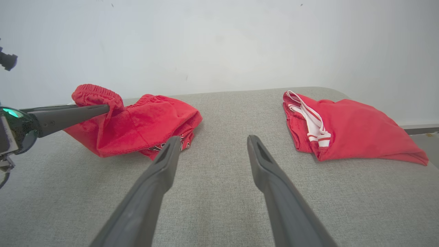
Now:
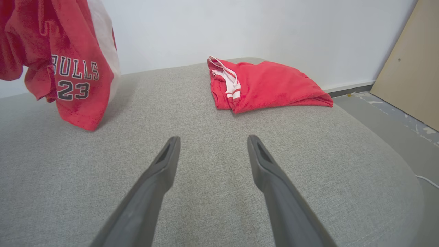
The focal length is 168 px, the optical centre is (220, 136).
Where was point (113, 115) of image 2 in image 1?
[198, 141]
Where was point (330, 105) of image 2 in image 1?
[425, 164]
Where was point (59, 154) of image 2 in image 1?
hidden
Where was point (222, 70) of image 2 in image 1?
[300, 105]
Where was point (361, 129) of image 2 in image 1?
out of view
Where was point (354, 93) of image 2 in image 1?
[435, 133]
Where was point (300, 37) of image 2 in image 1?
[378, 68]
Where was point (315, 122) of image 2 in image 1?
[408, 184]
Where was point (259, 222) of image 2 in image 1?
out of view
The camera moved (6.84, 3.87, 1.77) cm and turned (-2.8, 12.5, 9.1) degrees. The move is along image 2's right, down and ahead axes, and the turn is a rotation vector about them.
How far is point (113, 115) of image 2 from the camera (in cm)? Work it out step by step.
In image 1: (198, 141)
Lens distortion: small
Without the rotation = (198, 141) rotated by (2.8, -12.5, -9.1) degrees = (160, 139)
Shift in x = 160 − 113 = 47 px
Pixels from centre = 160 − 220 = -60 px
Depth = (focal length × move right − pixels from centre × move ahead) / shift = (168 × 6.84 − (-60) × 1.77) / 47 = (1149.12 − (-106.2)) / 47 = 1255.32 / 47 = 26.7 cm
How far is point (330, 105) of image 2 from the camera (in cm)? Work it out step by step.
In image 1: (425, 164)
Lens distortion: too large to triangulate
Depth by eye ≈ 29.4 cm
